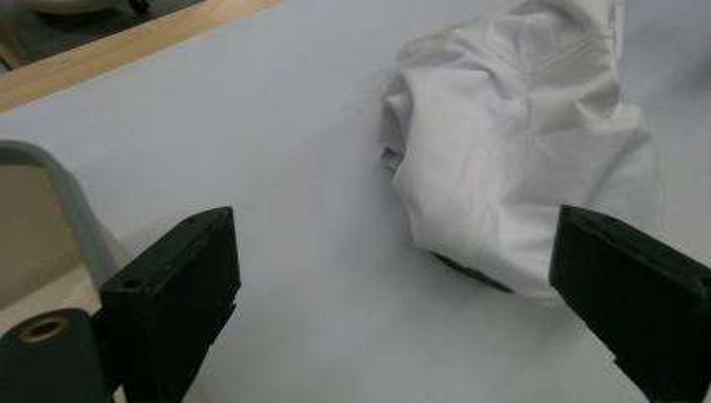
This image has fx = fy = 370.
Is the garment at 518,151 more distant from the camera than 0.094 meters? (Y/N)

Y

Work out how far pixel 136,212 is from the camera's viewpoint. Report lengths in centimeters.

24.3 centimeters

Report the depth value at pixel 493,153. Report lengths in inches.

7.1 inches

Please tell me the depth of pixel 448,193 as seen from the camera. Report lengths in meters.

0.163 meters

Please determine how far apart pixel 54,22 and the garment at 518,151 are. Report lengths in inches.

76.9 inches

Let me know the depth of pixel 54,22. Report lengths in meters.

1.459 meters

